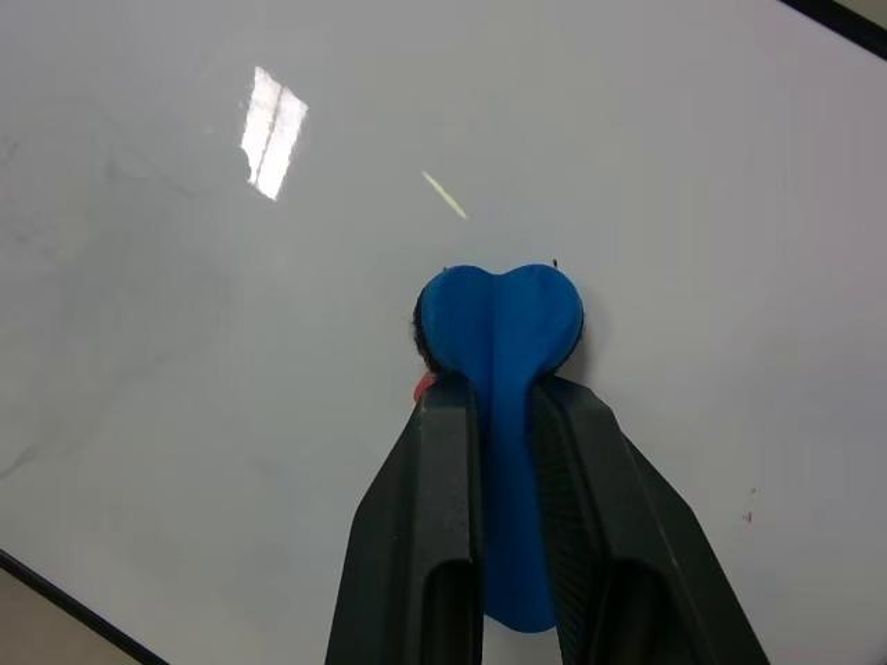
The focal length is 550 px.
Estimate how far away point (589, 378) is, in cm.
11.5
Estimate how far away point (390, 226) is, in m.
0.118
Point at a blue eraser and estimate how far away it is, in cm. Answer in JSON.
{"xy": [499, 326], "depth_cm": 10.1}
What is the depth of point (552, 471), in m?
0.078
